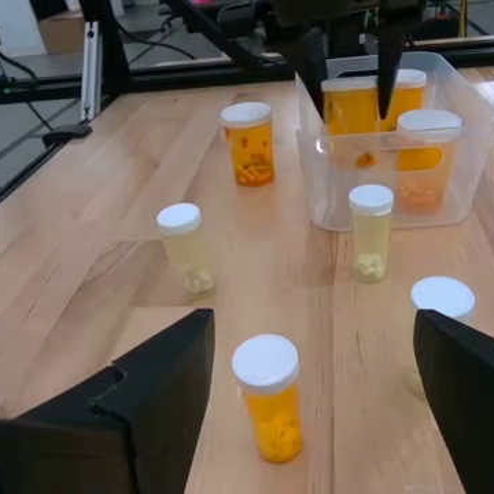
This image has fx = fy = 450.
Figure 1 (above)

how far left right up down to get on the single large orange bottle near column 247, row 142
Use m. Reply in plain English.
0.038 meters to the left and 0.006 meters up to line up with the single large orange bottle near column 247, row 142.

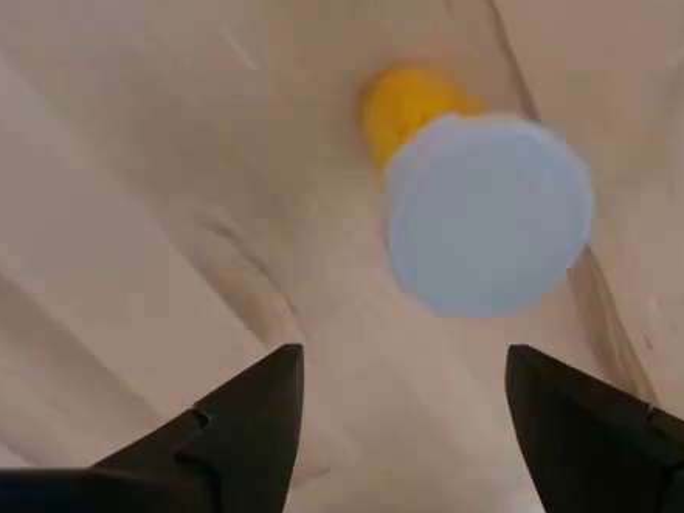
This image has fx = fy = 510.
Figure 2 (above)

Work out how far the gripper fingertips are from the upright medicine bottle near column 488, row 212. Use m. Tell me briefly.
0.055 meters, roughly.

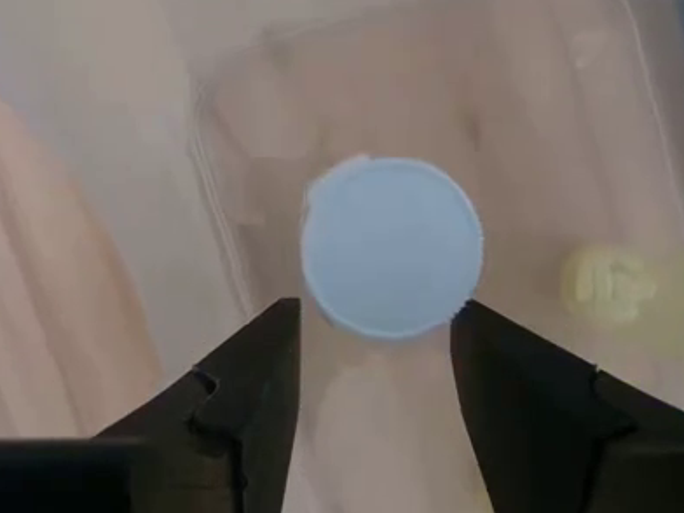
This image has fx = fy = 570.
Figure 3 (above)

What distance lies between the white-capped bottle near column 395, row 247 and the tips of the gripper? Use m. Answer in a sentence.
The gap is 0.031 meters.

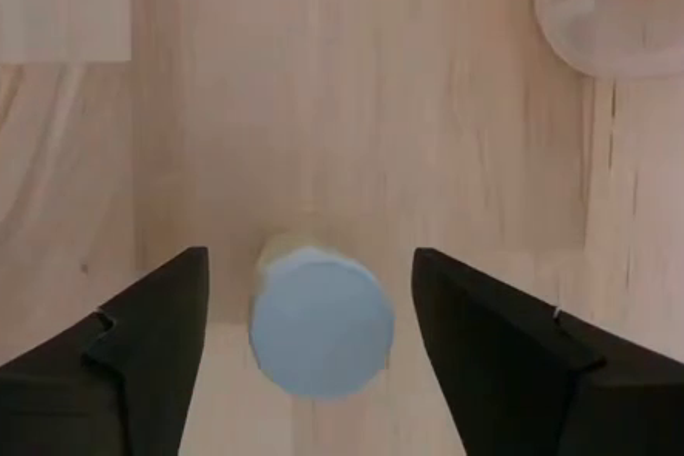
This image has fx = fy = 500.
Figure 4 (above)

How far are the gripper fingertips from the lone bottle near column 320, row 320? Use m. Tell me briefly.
About 0.022 meters.

